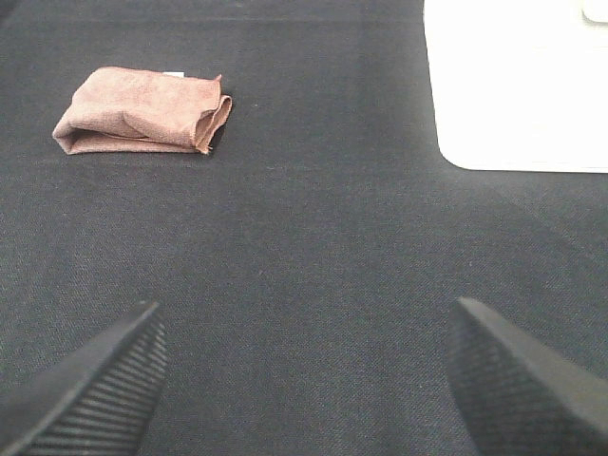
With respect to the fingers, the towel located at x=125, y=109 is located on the left.
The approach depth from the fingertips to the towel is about 0.39 m.
